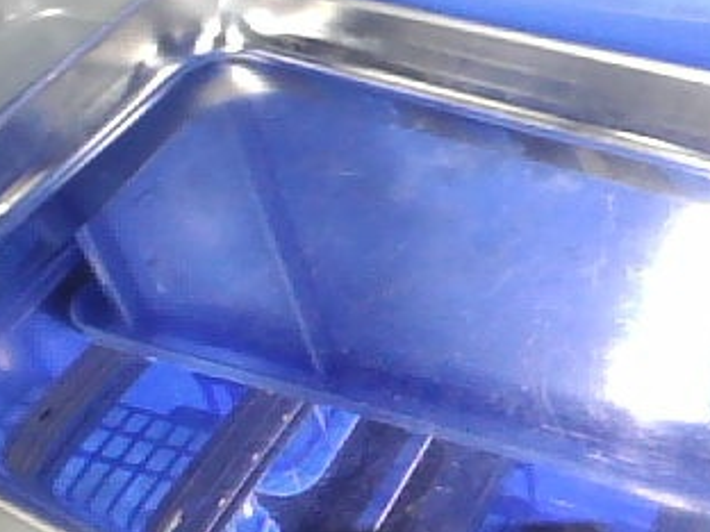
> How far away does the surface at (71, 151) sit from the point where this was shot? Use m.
0.346
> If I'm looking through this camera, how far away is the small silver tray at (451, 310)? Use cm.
29.1
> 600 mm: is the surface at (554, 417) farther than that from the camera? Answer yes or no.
No.
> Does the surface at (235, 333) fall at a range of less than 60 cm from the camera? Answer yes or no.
Yes.
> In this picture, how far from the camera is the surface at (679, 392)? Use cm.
26.2
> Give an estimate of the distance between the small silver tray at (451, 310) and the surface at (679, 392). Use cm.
6.2
